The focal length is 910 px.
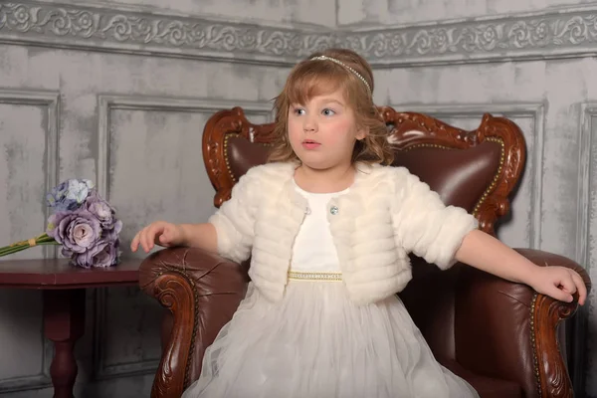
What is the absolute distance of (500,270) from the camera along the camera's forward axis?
2.48 m

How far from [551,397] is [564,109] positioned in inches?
46.6

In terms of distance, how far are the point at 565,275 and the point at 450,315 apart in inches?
23.7

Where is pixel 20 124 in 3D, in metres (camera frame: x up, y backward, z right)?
(0.27, -3.27, -1.00)

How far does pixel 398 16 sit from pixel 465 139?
0.77 meters

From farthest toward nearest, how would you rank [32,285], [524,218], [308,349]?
[524,218]
[32,285]
[308,349]

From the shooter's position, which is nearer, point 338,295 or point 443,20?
point 338,295

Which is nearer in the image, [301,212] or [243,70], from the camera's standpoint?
[301,212]

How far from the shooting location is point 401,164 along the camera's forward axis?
3121mm

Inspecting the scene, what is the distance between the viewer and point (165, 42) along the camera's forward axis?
3.55 meters

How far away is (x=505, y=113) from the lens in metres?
3.38

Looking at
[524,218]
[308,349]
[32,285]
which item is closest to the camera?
[308,349]

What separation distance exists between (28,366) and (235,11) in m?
1.63

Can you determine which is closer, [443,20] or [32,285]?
[32,285]

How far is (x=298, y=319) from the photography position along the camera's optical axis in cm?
243

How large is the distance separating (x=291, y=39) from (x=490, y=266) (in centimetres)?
173

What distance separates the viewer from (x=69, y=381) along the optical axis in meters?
3.01

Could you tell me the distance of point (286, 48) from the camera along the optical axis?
3871 mm

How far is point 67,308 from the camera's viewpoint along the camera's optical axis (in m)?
2.99

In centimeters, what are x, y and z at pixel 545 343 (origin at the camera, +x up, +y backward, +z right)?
(-40, -247, 68)

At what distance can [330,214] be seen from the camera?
100.0 inches

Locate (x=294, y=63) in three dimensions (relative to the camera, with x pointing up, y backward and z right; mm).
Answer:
(584, -3896, -19)

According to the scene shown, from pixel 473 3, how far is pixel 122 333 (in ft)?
6.19
